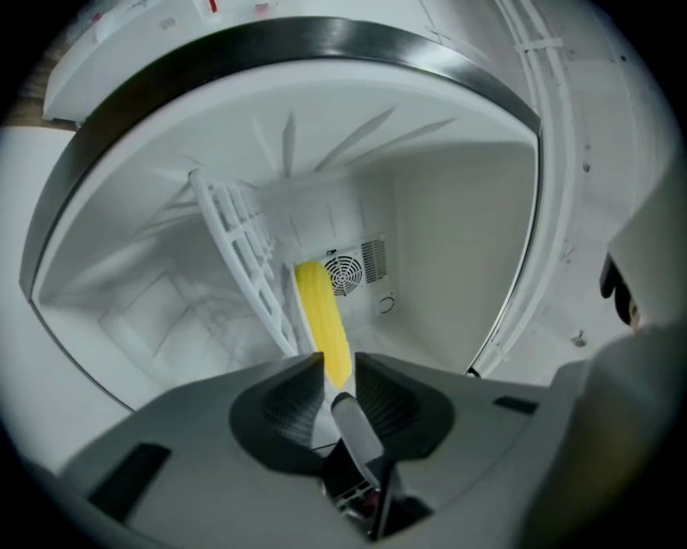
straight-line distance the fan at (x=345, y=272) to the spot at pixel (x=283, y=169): 19.8 centimeters
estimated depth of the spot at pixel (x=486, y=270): 15.5 centimeters
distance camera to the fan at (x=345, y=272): 29.3 centimeters
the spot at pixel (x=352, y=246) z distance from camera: 27.7 centimeters
